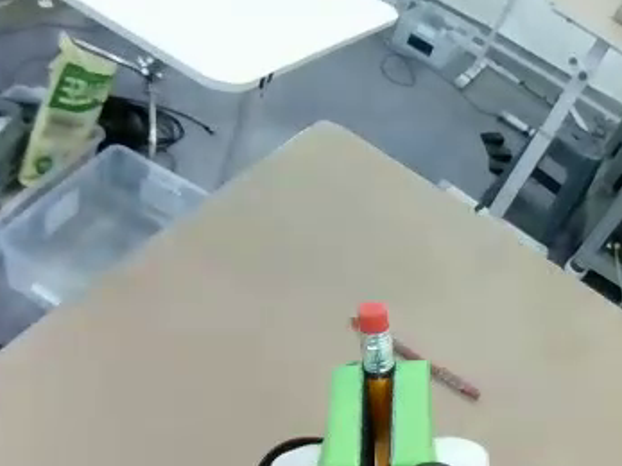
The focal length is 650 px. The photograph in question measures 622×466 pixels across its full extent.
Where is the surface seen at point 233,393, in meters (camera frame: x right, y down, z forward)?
(-0.062, 0.127, 0.504)

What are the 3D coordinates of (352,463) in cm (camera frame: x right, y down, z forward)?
(0.7, 4.3, 11.6)

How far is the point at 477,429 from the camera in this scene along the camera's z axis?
0.55 meters

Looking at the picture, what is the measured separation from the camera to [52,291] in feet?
5.15

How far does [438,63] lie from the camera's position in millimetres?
3372

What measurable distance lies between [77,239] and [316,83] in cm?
146.5

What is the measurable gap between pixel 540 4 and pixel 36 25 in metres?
2.84

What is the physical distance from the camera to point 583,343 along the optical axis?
0.69 m

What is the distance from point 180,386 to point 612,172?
2.44 meters

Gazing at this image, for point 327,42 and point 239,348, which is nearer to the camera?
point 239,348

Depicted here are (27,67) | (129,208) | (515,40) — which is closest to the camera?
(129,208)

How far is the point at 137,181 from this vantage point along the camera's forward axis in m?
1.85

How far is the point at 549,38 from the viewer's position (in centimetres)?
369.4

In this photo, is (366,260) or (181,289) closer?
(181,289)

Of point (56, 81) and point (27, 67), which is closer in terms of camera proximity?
point (56, 81)

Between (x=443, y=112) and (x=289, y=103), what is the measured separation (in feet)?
2.73

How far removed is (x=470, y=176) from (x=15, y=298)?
1.89 meters

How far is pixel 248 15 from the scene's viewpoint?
99.9 cm

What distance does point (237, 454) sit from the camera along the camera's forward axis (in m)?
0.46

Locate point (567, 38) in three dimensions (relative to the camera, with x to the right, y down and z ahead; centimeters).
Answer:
(154.8, -120.0, 363.7)

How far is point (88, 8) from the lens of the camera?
869 millimetres

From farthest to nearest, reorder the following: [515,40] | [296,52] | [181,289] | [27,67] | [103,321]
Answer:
1. [515,40]
2. [27,67]
3. [296,52]
4. [181,289]
5. [103,321]

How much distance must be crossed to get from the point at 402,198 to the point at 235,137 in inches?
20.48
